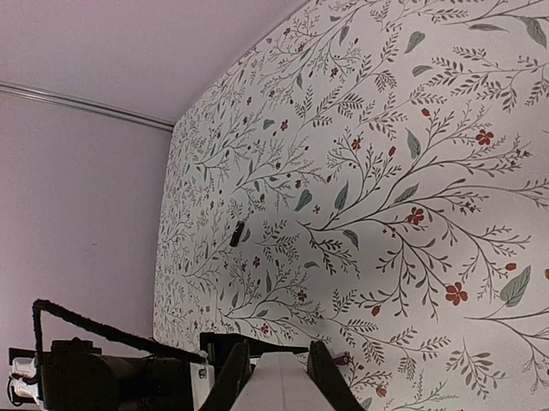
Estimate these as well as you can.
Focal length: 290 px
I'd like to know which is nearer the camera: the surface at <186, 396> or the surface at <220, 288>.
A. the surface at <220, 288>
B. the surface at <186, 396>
B
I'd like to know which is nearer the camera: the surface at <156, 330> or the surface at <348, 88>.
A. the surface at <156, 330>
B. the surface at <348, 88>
B
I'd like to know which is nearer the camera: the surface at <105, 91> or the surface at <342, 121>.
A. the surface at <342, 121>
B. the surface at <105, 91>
A
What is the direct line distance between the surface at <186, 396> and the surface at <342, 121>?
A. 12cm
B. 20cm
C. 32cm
C
